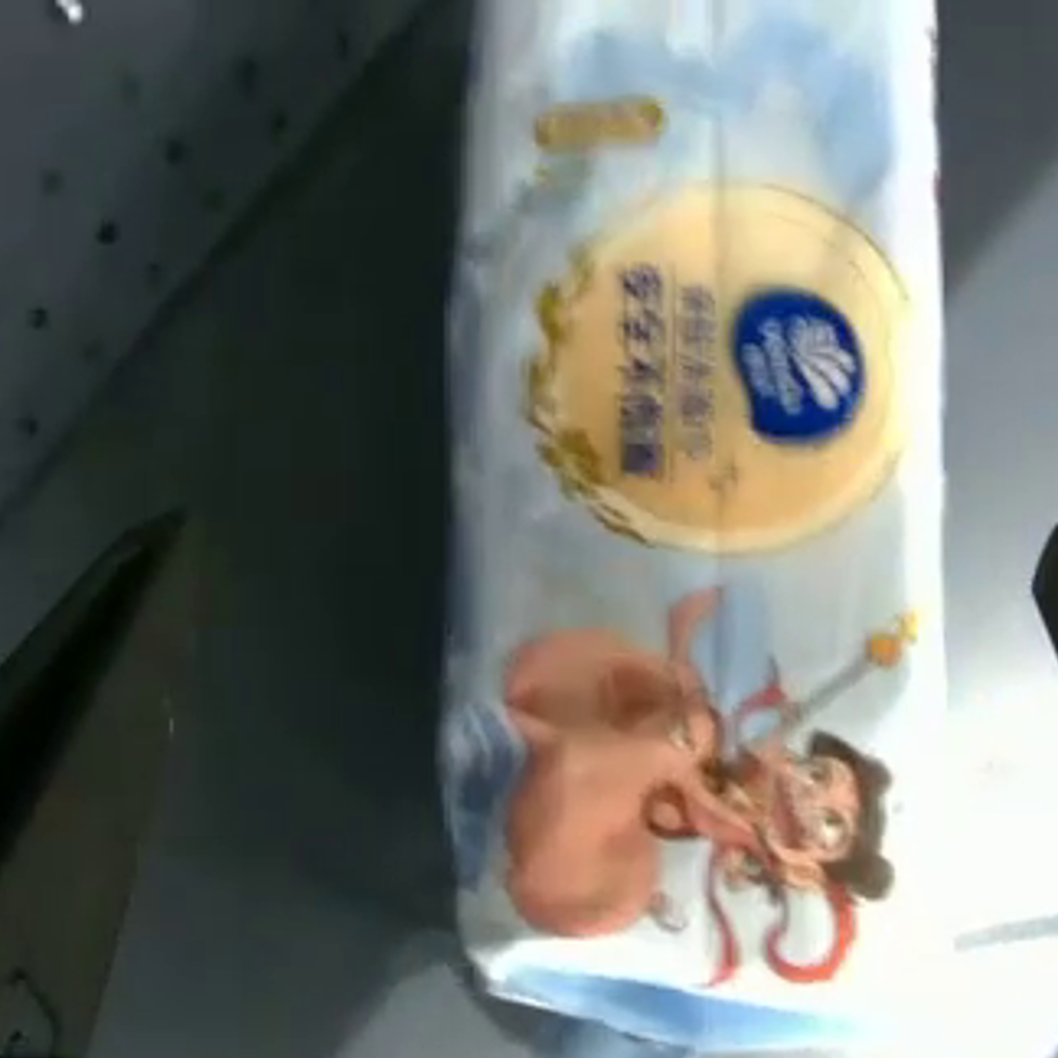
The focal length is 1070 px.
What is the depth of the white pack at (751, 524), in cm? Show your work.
Actual size ≈ 7.4 cm
Opposite edges: (455, 524), (938, 524)
Size in the image = 938 - 455 = 483 px
Distance = focal length × actual size / size in the image = 1070 × 7.4 / 483 = 16.4 cm
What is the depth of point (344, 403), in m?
0.27
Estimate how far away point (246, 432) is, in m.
0.27
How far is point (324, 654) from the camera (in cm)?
27.2
